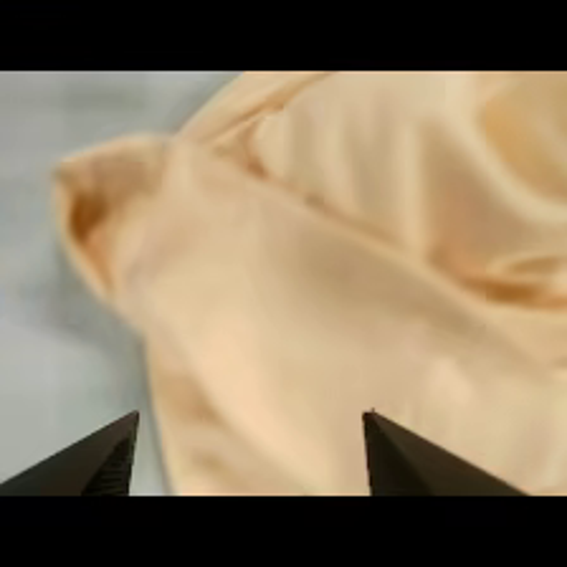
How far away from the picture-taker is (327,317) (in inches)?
11.35

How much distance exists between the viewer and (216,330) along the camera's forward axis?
0.282 meters

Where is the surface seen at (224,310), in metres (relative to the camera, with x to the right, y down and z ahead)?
(-0.011, -0.002, 0.285)

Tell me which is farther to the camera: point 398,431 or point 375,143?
point 375,143

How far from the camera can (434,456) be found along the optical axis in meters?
0.155

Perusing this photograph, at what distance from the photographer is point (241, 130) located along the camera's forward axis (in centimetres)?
28.5

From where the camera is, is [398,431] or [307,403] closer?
[398,431]

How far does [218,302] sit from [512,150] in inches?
6.53

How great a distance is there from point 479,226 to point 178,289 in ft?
0.505

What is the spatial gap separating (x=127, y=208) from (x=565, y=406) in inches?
9.32

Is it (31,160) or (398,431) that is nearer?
(398,431)

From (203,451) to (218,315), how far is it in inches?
2.61

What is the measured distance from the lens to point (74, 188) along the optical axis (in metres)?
0.276

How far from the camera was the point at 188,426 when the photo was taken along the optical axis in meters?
0.278

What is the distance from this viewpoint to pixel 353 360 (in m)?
0.288

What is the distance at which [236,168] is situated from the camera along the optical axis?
0.941 ft

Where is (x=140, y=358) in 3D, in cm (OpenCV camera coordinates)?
(-5.0, 2.1, 27.7)

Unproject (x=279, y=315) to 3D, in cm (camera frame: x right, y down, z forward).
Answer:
(1.7, 0.0, 28.8)

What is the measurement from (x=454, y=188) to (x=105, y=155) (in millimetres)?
172

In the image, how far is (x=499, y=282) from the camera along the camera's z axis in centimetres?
29.3

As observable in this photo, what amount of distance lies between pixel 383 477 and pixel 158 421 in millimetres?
130
